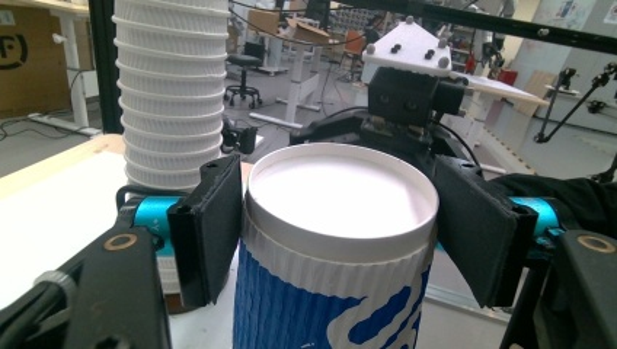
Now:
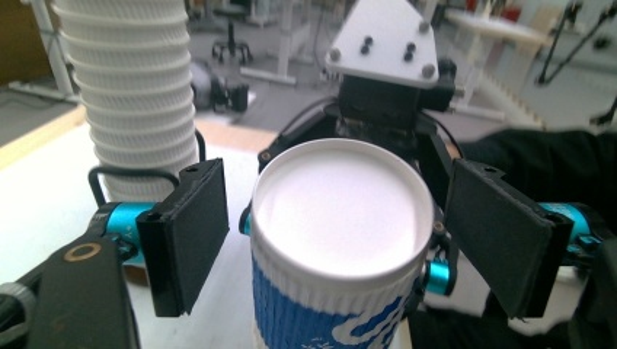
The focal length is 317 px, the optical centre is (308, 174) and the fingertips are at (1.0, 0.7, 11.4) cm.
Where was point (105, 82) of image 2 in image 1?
[149, 106]
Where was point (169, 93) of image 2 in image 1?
[204, 121]
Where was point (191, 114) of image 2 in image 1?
[219, 142]
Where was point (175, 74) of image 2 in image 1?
[211, 105]
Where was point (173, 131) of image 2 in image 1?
[202, 156]
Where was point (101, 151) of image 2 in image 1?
[132, 171]
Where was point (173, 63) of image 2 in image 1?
[211, 94]
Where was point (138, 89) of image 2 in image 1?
[178, 115]
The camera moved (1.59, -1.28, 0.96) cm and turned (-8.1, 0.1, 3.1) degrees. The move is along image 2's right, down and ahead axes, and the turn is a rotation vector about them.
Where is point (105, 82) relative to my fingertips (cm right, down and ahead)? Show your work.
Match in image 1: (149, 106)
Lens distortion: small
Without the rotation = (149, 106) rotated by (8.1, -0.1, -3.1) degrees = (137, 67)
Shift in x = 137 − 105 = 32 px
Pixels from centre = 137 − 308 = -171 px
Depth = (focal length × move right − pixels from centre × move ahead) ÷ shift = (317 × 1.59 − (-171) × 0.96) ÷ 32 = (504.03 − (-164.16)) ÷ 32 = 668.19 ÷ 32 = 20.9 cm
Right of the camera ≈ -13.6 cm
Down from the camera ≈ -6.1 cm
From the fingertips = (right, down, depth) − fingertips = (-13.6, -6.1, 20.9) − (1.0, 0.7, 11.4) = (-14.6, -6.8, 9.5) cm
Would closing now pinch that exact spot? no
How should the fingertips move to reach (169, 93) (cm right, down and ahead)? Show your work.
Match in image 1: (204, 121)
Lens distortion: small
Without the rotation = (204, 121) rotated by (8.1, -0.1, -3.1) degrees = (196, 79)
Shift in x = 196 − 169 = 27 px
Pixels from centre = 196 − 308 = -112 px
Depth = (focal length × move right − pixels from centre × move ahead) ÷ shift = (317 × 1.59 − (-112) × 0.96) ÷ 27 = (504.03 − (-107.52)) ÷ 27 = 611.55 ÷ 27 = 22.6 cm
Right of the camera = (x − centre x) × depth ÷ focal length = (169 − 308) × 22.6 ÷ 317 = -9.9 cm
Down from the camera = (y − centre y) × depth ÷ focal length = (93 − 174) × 22.6 ÷ 317 = -5.8 cm
From the fingertips = (right, down, depth) − fingertips = (-9.9, -5.8, 22.6) − (1.0, 0.7, 11.4) = (-10.9, -6.5, 11.2) cm
Would closing now pinch that exact spot? no
